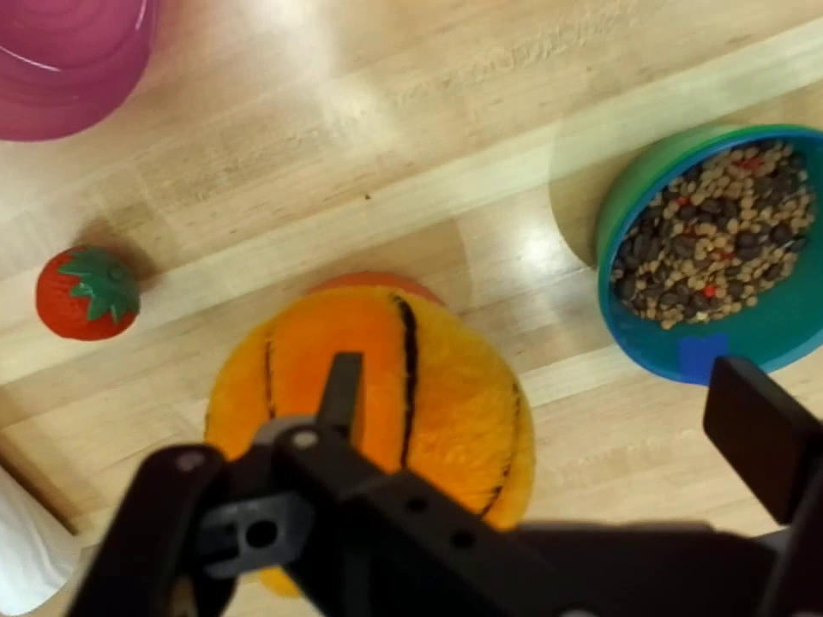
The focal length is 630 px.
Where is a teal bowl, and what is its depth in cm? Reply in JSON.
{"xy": [804, 292], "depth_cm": 29.2}
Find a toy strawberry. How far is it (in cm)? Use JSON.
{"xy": [87, 292], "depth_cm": 27.4}
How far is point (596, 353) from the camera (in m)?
0.346
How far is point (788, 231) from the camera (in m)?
0.285
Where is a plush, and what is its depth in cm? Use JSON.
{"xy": [440, 386], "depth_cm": 19.4}
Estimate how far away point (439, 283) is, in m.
0.321
